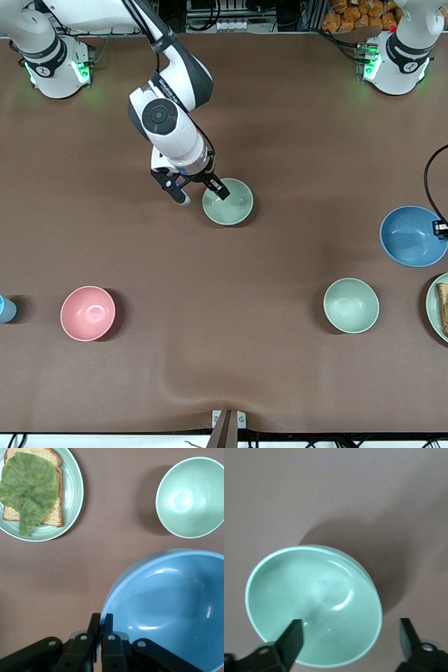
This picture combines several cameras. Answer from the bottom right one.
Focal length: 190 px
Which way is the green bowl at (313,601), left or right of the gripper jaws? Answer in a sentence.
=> Relative to the gripper, the green bowl at (313,601) is on the left.
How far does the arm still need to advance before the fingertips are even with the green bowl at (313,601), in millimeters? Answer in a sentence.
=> The forward offset of the green bowl at (313,601) from the gripper's fingertips along the approach axis is 60 mm.
